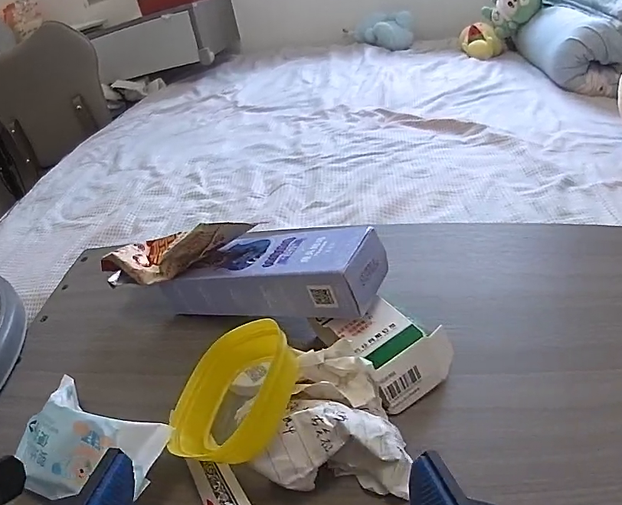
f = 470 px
Query: What's the as-the-crow-flies distance from pixel 363,250 to pixel 528,162? Answer in centimeters. Answer in JSON.
Result: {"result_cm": 56.0}
Query: Which is nearer to the camera, would you say: pixel 487,96 or pixel 299,473? Answer in JSON.
Result: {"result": "pixel 299,473"}
Query: How far into the scene is pixel 558,477, counting from the camera? Answer in centimeters. Answer in JSON.
Result: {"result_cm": 18.6}
